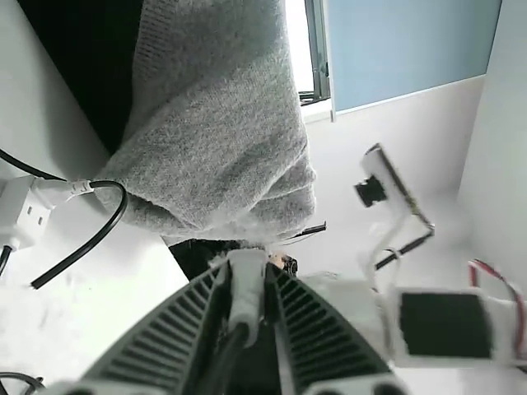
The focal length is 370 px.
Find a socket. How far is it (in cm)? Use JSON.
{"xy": [20, 212], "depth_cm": 26.8}
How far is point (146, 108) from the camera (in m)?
0.407
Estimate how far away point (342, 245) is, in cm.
316.3
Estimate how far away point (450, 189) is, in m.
3.174
